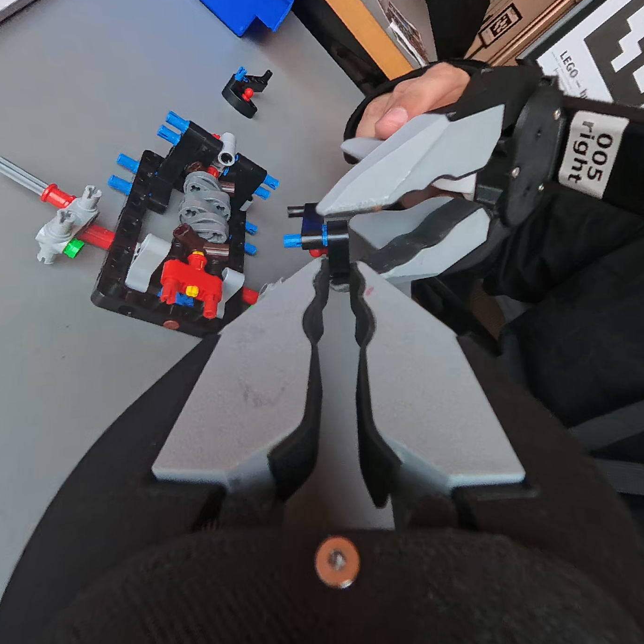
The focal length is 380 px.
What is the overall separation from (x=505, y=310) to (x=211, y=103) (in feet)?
1.487

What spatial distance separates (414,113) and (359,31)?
376 millimetres

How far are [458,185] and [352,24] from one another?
1.251ft

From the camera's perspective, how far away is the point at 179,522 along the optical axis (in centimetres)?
6.1

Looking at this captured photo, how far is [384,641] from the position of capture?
0.149 feet

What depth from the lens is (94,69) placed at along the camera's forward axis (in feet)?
0.617

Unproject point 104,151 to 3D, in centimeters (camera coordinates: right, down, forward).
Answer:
(-9.8, -7.9, 17.2)

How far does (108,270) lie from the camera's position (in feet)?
0.464

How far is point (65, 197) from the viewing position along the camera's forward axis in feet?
0.439

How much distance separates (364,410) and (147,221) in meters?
0.144

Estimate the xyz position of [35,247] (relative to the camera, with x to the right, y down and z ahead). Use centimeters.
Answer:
(-10.0, -2.7, 13.6)

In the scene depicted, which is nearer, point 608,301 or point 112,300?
point 112,300

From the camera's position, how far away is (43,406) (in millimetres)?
120

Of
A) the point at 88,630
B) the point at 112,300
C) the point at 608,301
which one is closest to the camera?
the point at 88,630

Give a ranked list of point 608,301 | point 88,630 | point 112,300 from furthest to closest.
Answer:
point 608,301 → point 112,300 → point 88,630

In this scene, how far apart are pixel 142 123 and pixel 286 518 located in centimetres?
20.2

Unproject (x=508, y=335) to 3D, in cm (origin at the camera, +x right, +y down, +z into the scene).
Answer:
(17.0, 1.0, 33.2)

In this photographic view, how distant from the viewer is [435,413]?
0.075 meters

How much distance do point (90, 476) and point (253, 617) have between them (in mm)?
38

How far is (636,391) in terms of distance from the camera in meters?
0.240

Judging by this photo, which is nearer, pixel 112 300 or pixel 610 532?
pixel 610 532

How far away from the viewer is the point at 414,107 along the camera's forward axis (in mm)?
174
